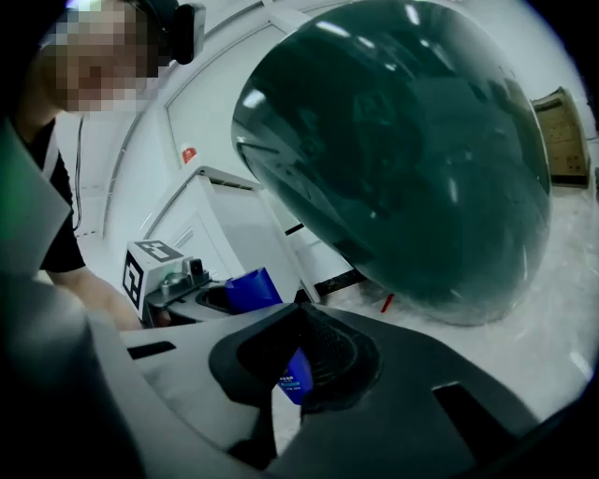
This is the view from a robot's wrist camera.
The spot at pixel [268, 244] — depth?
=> Roughly 25.5 in.
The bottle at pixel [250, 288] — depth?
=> Roughly 4.9 in.
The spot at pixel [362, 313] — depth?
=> Roughly 22.6 in.
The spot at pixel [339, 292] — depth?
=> Roughly 32.5 in.
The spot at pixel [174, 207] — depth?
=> Roughly 14.8 in.
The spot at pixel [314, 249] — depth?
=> Roughly 32.6 in.
